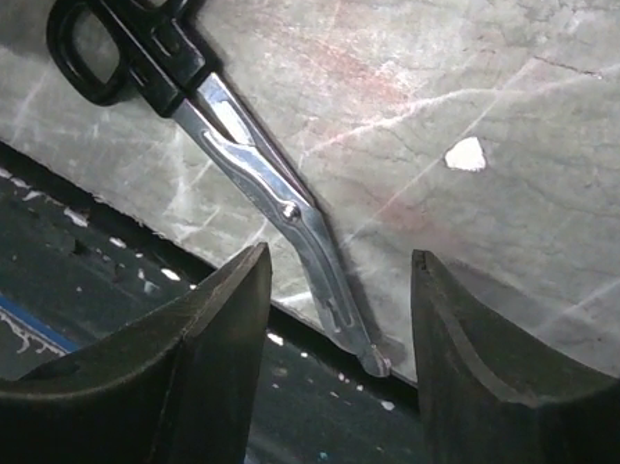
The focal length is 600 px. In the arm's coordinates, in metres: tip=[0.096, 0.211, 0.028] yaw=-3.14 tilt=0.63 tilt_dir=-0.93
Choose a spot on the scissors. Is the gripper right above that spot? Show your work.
Scissors: pixel (179, 78)
Spot straight below the gripper: (369, 227)
Error right in the picture ≈ -0.053 m
Error up in the picture ≈ 0.038 m
Picture right, in the arm's axes = (cos(yaw), sin(yaw)) = (cos(-3.14), sin(-3.14)) = (-1.000, -0.002)
Picture up, in the arm's axes = (-sin(yaw), cos(yaw)) = (0.002, -1.000)
Move = error right × picture right + error up × picture up = -0.053 × (-1.000, -0.002) + 0.038 × (0.002, -1.000) = (0.053, -0.038) m
New position = tip + move = (0.096, 0.211) + (0.053, -0.038) = (0.149, 0.173) m
Distance to move = √(0.053² + (-0.038)²) = 0.065 m
Lined up (within 0.02 m)? 0.065 ≥ 0.02, so no
